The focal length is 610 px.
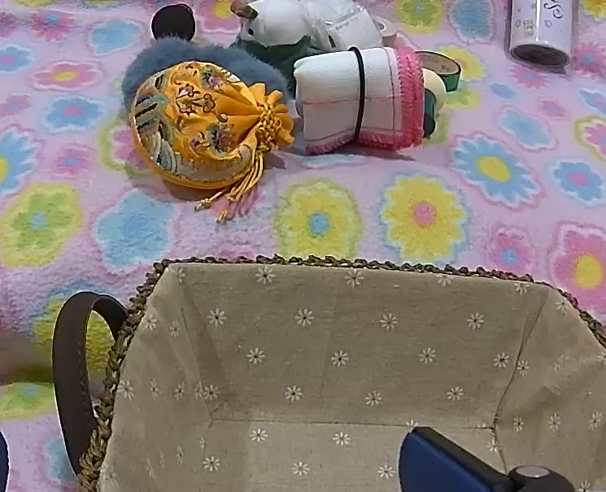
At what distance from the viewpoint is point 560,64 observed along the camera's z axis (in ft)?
1.842

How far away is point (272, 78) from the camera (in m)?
0.397

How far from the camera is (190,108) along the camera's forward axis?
0.323 metres

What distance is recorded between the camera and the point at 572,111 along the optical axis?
1.620 feet

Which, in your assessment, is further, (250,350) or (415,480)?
(250,350)

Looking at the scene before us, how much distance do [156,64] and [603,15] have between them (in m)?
0.462

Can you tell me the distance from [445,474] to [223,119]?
9.79 inches

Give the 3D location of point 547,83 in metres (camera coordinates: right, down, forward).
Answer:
(0.236, -0.156, 0.532)

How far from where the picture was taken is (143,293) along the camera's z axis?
0.930 feet

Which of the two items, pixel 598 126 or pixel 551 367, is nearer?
pixel 551 367

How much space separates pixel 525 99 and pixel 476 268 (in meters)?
0.236

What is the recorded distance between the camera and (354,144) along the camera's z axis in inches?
16.00

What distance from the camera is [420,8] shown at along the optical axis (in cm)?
57.0

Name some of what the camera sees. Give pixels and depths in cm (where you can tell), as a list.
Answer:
- orange embroidered pouch [202,132]: 32.0 cm
- small white plush [284,19]: 41.7 cm
- blue-grey furry toy [190,50]

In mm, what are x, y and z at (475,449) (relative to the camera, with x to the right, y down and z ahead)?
(105, 116, 333)

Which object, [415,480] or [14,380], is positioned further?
[14,380]

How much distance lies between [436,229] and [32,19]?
0.396 m

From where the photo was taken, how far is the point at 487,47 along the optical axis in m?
0.576
